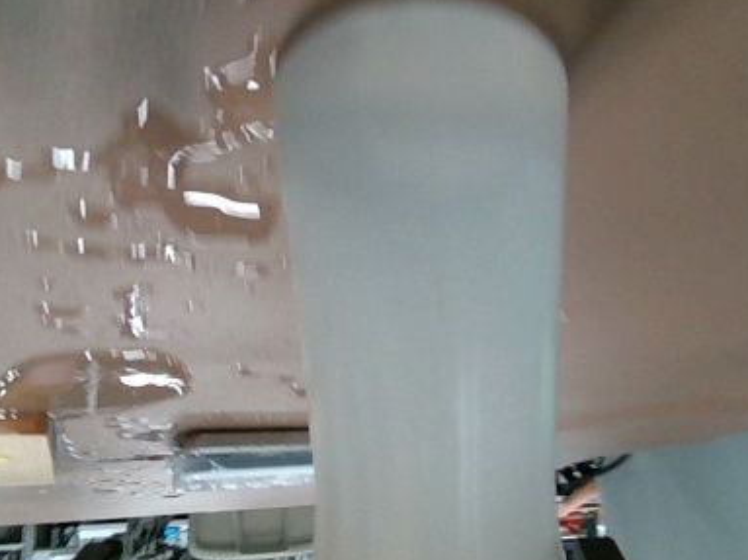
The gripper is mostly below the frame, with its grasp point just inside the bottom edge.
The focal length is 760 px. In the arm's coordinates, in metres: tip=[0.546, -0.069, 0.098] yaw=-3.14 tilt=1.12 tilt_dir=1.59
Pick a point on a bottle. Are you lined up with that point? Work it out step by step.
Bottle: at (428, 387)
Spot straight below the gripper: (338, 116)
Error right in the picture ≈ 0.018 m
Error up in the picture ≈ 0.024 m, after correcting for the viewing angle (in raw pixels, the point is below the landing spot)
Picture right, in the arm's axes = (cos(yaw), sin(yaw)) = (cos(-3.14), sin(-3.14)) = (-1.000, -0.002)
Picture up, in the arm's axes = (-sin(yaw), cos(yaw)) = (0.002, -1.000)
Move = error right * picture right + error up * picture up = 0.018 * (-1.000, -0.002) + 0.024 * (0.002, -1.000) = (-0.018, -0.024) m
New position = tip + move = (0.546, -0.069) + (-0.018, -0.024) = (0.528, -0.093) m
Distance to move = sqrt((-0.018)^2 + (-0.024)^2) = 0.030 m
Lined up (within 0.02 m)? 0.030 >= 0.02, so no
